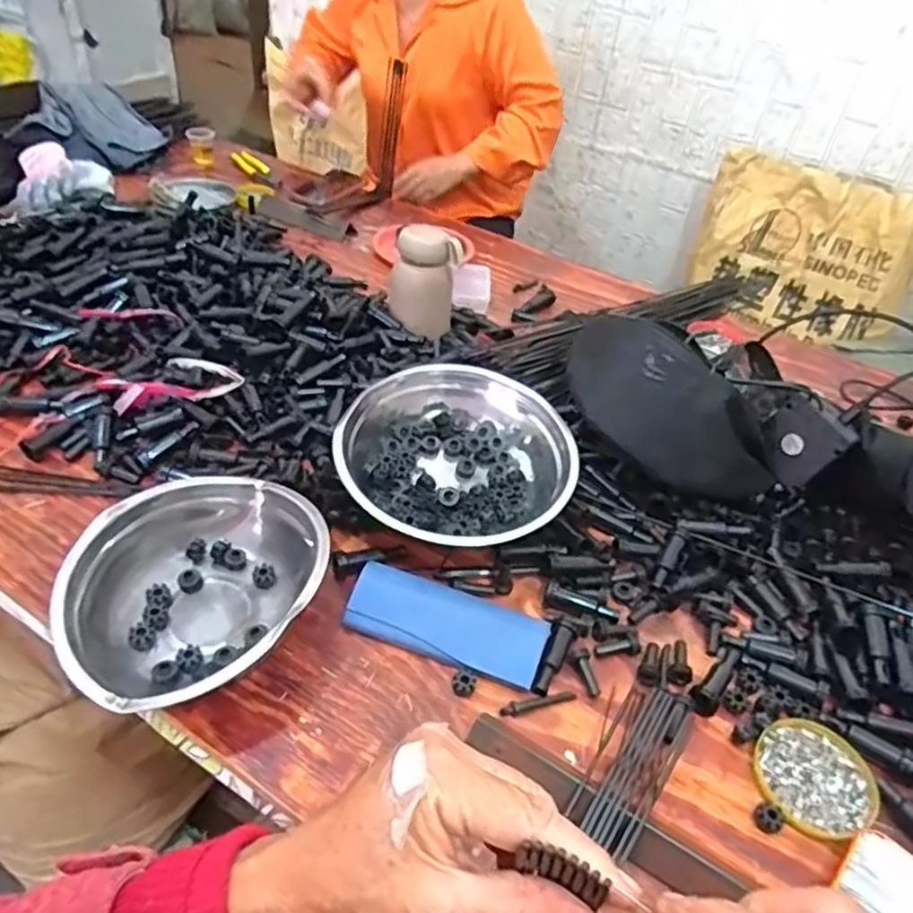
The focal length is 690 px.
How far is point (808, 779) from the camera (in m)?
0.500
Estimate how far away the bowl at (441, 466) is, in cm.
66.5
